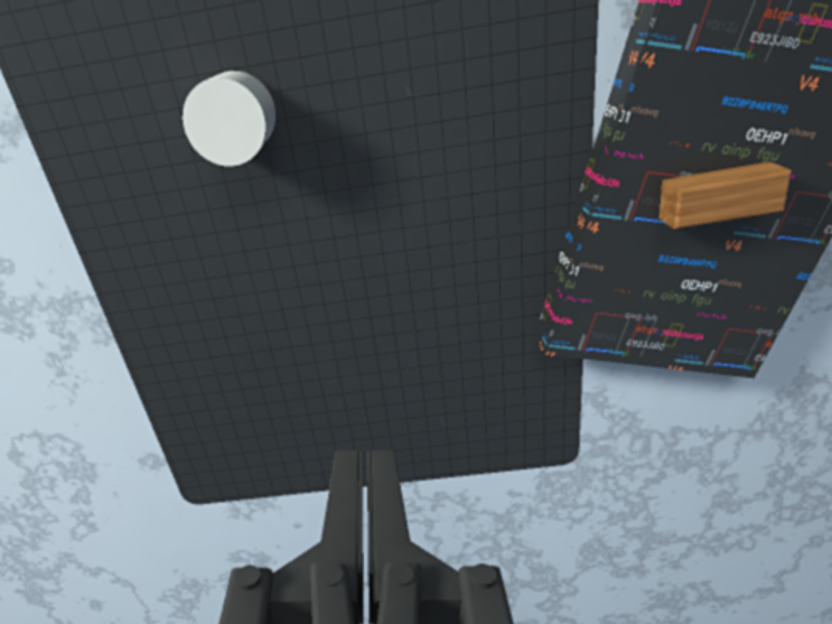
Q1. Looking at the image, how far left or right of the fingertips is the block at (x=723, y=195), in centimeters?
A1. 15.7 centimeters right, approximately.

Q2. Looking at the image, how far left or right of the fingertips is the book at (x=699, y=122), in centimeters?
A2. 14.8 centimeters right, approximately.

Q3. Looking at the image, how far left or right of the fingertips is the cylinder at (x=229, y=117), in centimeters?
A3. 5.7 centimeters left, approximately.

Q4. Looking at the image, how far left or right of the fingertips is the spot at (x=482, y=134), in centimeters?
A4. 5.7 centimeters right, approximately.

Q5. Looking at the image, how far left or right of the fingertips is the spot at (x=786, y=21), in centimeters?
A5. 17.2 centimeters right, approximately.

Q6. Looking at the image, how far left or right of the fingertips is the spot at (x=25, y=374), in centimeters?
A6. 20.5 centimeters left, approximately.

